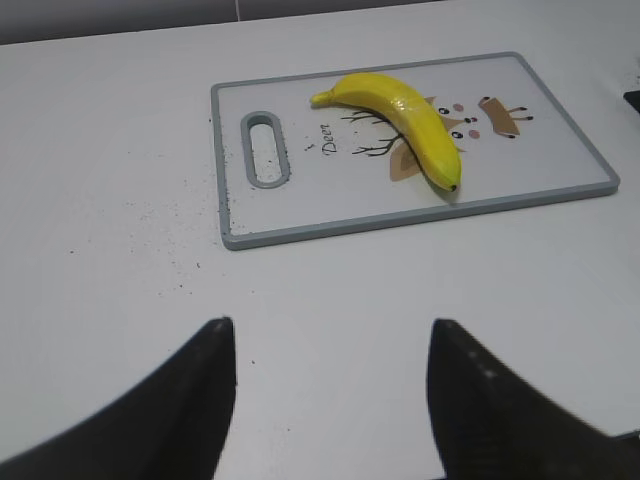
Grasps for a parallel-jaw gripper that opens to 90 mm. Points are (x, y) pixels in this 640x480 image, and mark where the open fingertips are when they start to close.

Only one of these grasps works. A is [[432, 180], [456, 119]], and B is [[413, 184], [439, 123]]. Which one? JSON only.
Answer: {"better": "B", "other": "finger_hits_object"}

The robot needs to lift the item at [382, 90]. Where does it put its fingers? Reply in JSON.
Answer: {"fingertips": [[391, 160], [451, 127]]}

